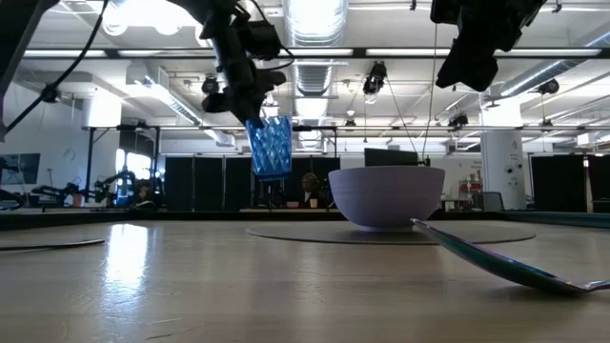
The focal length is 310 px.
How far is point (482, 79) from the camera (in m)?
0.438
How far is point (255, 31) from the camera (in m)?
0.611
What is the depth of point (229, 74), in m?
0.586
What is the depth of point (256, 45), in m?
0.615
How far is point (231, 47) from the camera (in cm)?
58.0
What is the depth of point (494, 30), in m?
0.332
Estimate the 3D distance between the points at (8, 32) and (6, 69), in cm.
4.8
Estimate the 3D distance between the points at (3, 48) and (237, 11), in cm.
34.9
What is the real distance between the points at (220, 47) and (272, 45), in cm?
10.9
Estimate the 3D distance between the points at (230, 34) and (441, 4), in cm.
36.7
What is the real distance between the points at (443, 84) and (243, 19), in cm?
40.8
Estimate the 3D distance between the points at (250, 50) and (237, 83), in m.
0.101
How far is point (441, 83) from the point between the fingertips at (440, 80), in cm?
0.6
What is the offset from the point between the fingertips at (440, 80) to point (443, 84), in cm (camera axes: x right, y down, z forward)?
0.5, 0.3, 0.4
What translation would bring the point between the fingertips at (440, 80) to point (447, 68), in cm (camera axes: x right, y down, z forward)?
0.3, -1.1, -1.1
